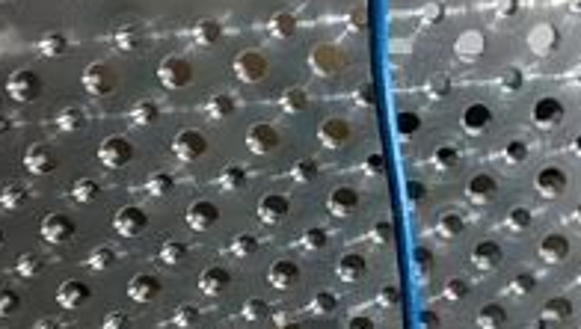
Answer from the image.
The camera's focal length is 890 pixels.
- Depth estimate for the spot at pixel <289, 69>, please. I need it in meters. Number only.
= 0.249
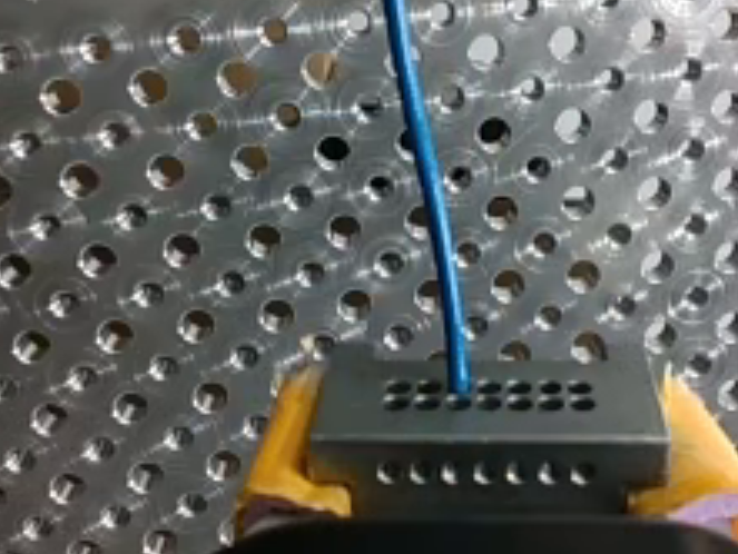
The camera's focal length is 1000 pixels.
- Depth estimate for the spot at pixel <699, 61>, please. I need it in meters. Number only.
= 0.243
